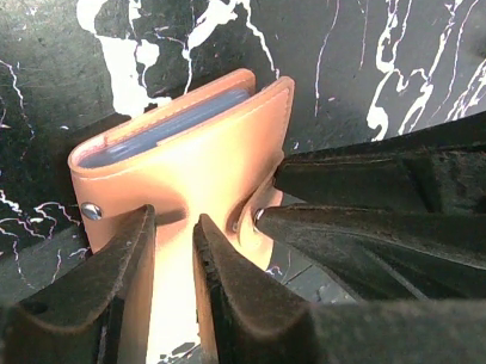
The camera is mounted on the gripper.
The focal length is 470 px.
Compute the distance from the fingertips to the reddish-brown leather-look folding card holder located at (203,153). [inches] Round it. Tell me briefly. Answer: approx 1 inch
